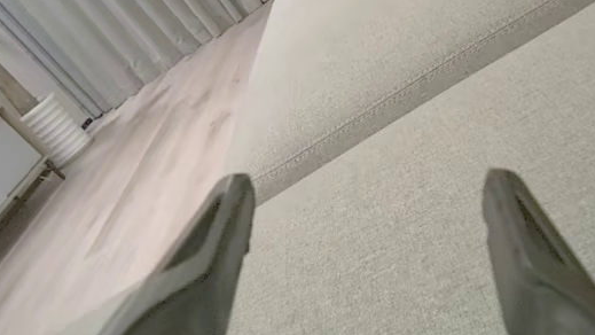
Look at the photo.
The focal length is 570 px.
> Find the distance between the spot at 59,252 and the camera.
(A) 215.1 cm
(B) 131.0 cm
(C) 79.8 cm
A
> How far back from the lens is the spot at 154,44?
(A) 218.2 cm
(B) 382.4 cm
B
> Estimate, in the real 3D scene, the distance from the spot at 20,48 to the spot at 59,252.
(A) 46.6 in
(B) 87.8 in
B
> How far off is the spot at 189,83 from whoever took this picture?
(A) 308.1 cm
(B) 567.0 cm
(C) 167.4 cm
A
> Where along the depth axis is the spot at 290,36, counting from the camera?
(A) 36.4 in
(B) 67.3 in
A
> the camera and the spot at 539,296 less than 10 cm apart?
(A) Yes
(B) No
A
